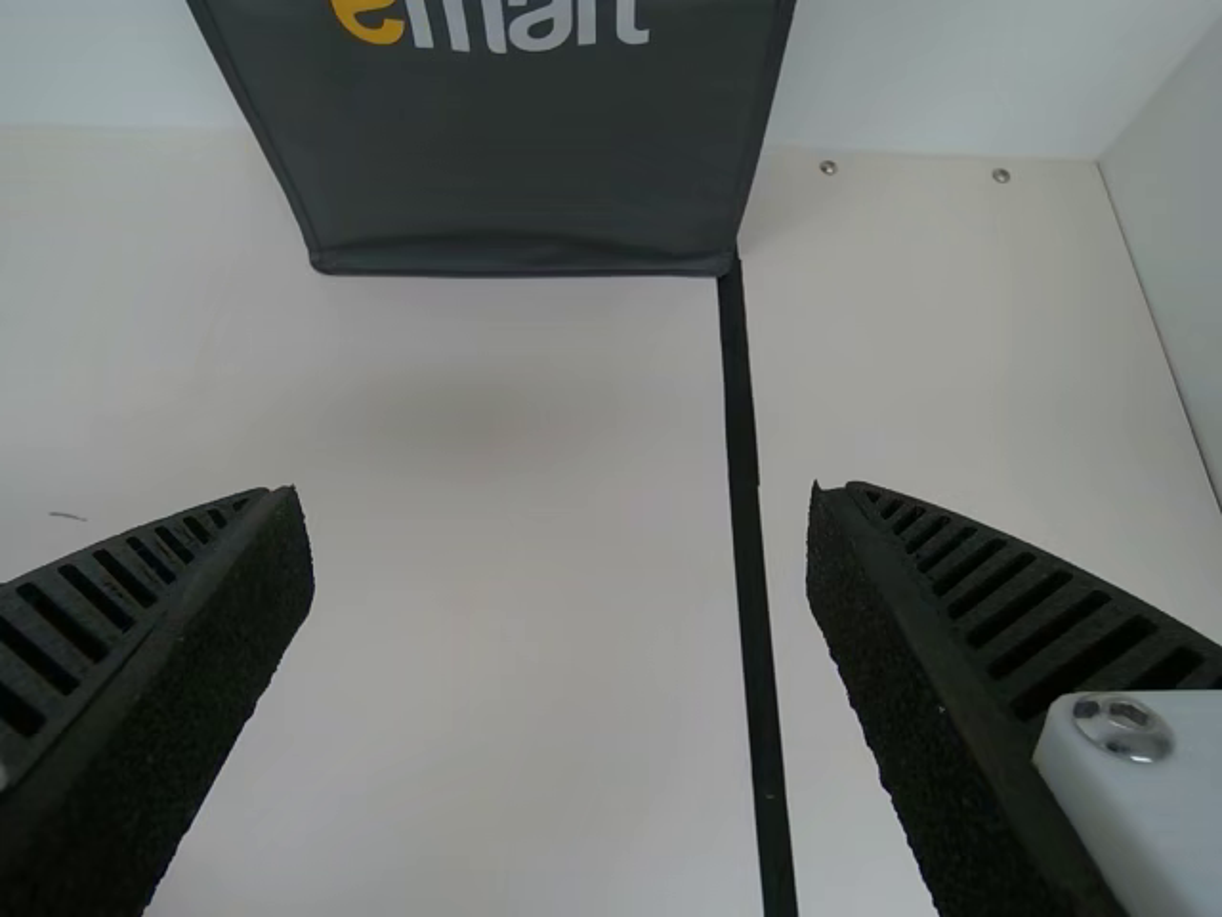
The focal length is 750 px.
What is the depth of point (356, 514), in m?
0.451
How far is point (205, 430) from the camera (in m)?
0.470
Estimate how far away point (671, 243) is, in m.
0.514
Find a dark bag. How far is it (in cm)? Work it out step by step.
Location: (440, 134)
Edge pixels: (258, 137), (760, 137)
Size in pixels = 760 - 258 = 502 px
Physical size ≈ 28.9 cm
Distance = focal length * physical size / size in pixels = 750 * 28.9 / 502 = 43.2 cm
